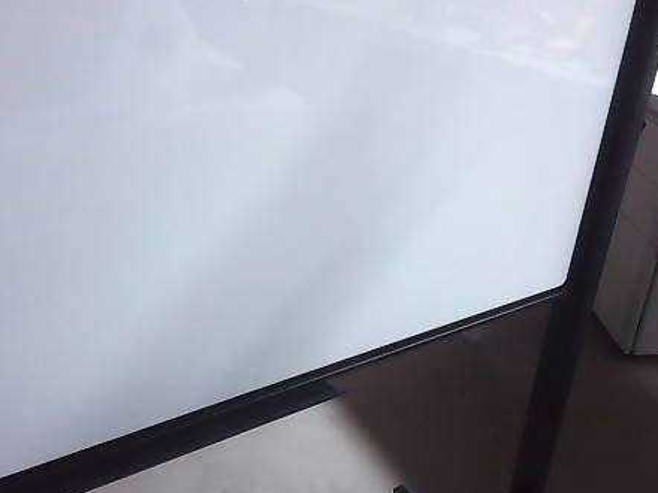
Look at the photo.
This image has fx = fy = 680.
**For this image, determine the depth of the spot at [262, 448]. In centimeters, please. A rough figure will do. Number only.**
148

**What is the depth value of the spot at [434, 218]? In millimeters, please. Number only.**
591

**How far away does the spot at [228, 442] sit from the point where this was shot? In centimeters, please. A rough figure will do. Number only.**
150

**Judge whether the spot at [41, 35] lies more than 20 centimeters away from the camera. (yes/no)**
Yes.

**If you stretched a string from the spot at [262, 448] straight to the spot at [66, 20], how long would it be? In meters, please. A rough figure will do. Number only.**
1.24

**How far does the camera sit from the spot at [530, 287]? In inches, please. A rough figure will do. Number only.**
28

